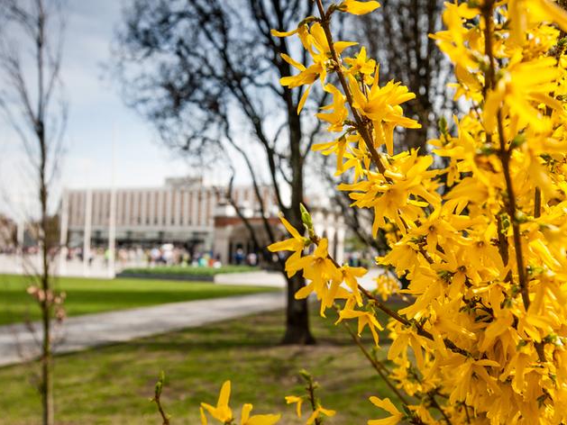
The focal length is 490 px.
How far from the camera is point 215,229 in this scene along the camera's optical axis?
148 ft

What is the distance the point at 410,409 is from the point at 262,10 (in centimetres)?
777

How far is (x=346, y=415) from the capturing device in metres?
5.52

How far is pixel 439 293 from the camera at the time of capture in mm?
1057

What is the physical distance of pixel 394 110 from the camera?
43.9 inches

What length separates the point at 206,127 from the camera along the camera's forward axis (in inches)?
369

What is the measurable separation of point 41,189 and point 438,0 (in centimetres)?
498

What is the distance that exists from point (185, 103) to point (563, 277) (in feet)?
29.5

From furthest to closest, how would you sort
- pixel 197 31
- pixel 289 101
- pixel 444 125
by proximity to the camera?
pixel 197 31, pixel 289 101, pixel 444 125

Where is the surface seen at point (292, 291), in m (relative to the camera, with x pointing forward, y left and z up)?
(8.63, -0.16, -1.39)

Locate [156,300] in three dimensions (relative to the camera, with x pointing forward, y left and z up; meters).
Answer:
(16.78, 4.35, -3.01)

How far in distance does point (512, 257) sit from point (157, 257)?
37906 millimetres

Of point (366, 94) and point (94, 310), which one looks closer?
point (366, 94)

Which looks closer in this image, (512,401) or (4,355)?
(512,401)

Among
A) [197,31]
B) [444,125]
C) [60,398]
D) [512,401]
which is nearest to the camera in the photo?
[512,401]

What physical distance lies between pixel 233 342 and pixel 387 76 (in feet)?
18.5

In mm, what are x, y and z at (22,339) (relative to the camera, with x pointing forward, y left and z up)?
(9592, 5081, -2472)

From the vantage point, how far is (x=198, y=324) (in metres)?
11.5

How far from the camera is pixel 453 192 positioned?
0.87 meters

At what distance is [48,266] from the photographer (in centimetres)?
464

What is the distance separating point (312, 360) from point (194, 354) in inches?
80.6

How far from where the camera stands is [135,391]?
6.37 meters

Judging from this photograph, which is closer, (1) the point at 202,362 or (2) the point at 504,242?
(2) the point at 504,242
